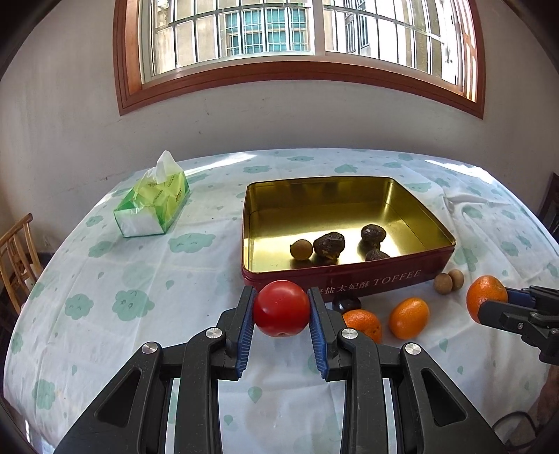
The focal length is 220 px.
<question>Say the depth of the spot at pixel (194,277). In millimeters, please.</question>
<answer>232</answer>
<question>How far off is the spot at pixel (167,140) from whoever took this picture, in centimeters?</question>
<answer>65.3</answer>
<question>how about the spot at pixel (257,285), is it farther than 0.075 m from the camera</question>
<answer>Yes.</answer>
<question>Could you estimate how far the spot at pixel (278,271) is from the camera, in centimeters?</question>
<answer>16.9</answer>
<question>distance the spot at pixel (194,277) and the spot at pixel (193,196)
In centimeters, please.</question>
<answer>21.7</answer>
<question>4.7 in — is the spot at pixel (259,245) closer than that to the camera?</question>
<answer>No.</answer>
